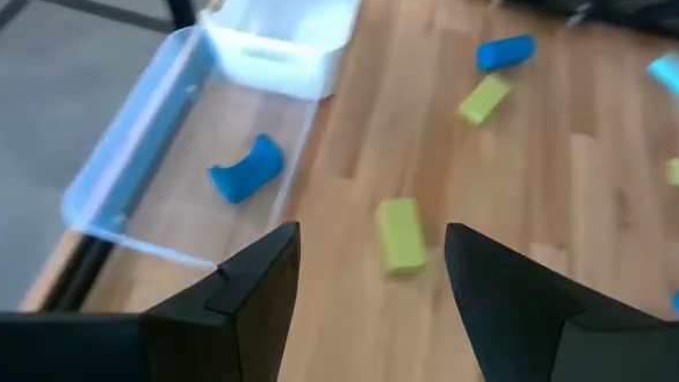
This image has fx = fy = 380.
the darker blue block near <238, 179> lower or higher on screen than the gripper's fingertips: higher
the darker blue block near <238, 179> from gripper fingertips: 24cm
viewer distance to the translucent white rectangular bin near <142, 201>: 33cm
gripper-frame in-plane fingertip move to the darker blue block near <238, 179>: 10cm to the left, then 6cm down
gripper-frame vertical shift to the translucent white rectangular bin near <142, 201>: 8cm down
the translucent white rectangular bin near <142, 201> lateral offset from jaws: 19cm to the left
